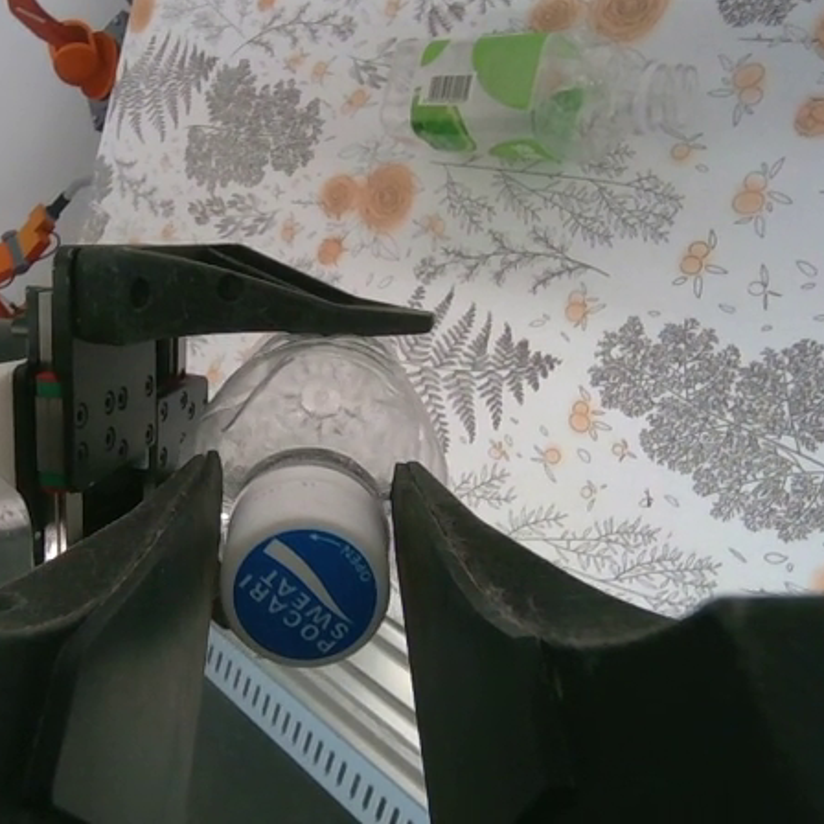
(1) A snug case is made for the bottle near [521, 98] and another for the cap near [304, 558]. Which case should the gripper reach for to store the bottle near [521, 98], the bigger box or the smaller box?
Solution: the bigger box
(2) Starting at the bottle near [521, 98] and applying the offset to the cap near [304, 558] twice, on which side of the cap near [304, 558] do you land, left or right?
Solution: left
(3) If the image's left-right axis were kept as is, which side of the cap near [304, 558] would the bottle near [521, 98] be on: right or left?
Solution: right
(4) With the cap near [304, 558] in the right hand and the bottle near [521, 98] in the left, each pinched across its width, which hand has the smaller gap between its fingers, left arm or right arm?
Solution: right arm
